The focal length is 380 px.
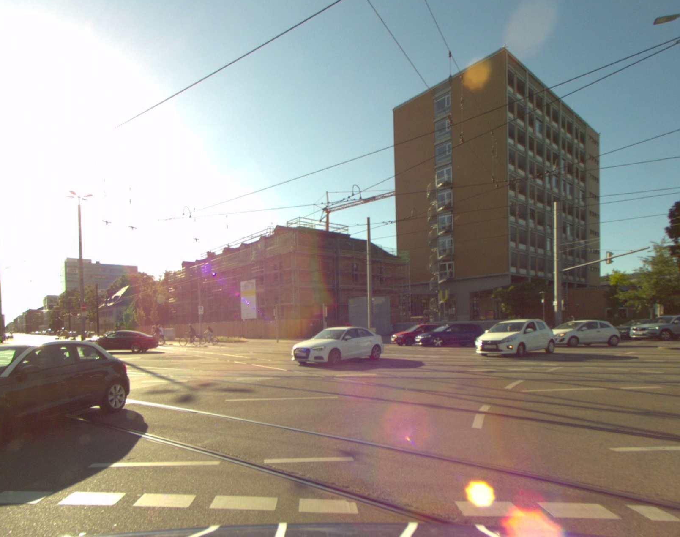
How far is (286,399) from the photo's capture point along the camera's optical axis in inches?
329

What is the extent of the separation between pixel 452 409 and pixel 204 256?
70802 mm

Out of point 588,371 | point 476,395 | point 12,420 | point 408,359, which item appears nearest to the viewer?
point 12,420

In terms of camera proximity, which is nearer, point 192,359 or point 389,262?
point 192,359

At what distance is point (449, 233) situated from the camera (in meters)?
63.7

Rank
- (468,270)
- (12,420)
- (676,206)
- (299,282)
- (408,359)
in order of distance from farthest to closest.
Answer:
(676,206), (468,270), (299,282), (408,359), (12,420)

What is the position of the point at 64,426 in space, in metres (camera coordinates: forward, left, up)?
(5.83, 4.89, -2.74)

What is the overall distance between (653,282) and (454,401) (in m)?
33.9

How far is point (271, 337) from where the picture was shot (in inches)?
1634

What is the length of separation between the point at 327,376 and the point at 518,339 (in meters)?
8.49

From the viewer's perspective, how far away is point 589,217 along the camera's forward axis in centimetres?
8410

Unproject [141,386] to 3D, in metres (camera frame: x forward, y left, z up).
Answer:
(9.73, 5.58, -3.26)

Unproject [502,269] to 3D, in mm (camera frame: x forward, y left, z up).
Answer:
(57691, -21721, -547)

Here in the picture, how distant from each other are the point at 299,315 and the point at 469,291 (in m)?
28.3

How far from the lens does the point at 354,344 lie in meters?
14.8

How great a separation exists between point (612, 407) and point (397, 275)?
5198cm

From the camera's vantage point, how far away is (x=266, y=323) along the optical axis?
138 ft

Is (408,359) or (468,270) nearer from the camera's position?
(408,359)

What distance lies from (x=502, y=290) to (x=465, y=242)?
10036 mm

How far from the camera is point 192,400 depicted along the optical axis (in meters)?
7.98

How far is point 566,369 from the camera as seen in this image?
43.4 feet

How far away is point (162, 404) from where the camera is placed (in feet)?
24.6
